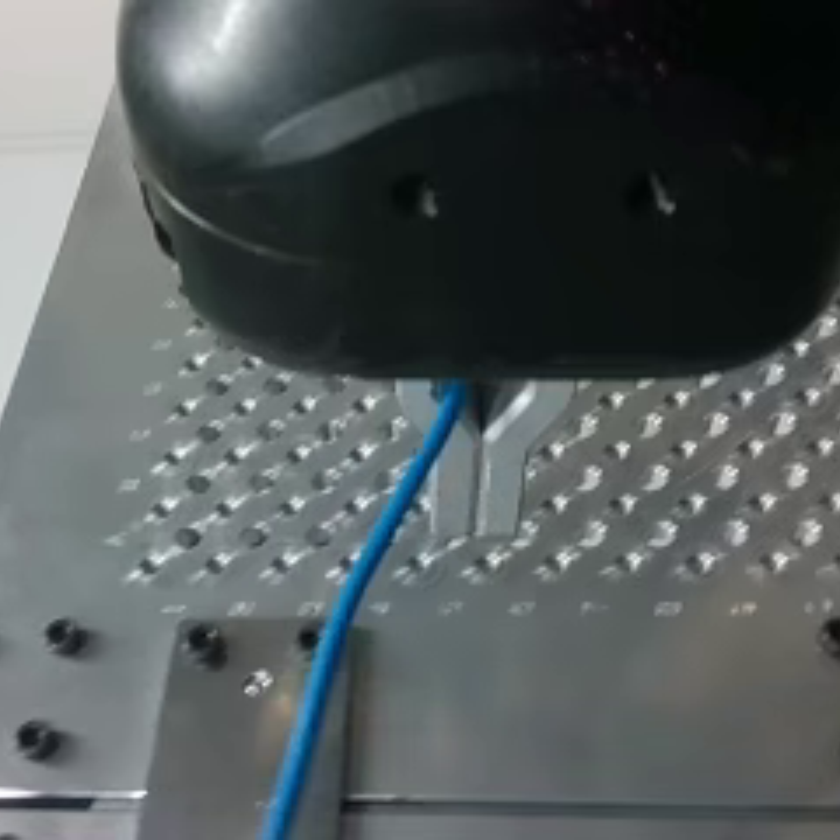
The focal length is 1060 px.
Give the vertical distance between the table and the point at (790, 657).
roughly 0.000 m
